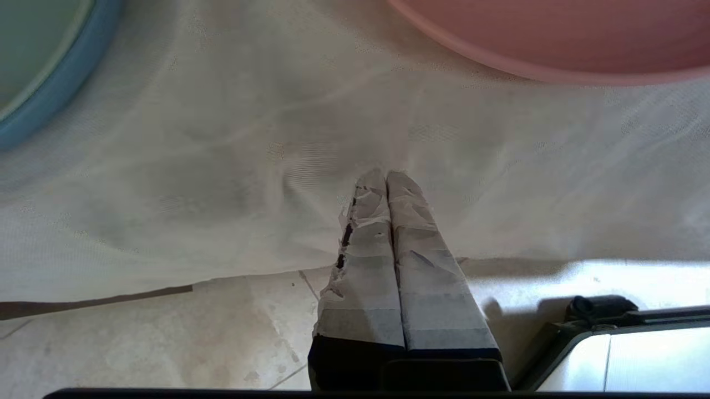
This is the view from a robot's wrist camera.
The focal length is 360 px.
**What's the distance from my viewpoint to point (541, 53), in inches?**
It's 5.3 in away.

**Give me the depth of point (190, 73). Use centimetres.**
About 13.9 cm.

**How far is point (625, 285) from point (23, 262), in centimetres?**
Best guess: 69.4 cm.

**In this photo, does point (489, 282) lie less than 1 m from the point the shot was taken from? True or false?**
true

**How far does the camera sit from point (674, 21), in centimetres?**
Around 13.4 cm.

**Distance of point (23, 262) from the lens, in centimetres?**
Estimated at 15.7 cm.

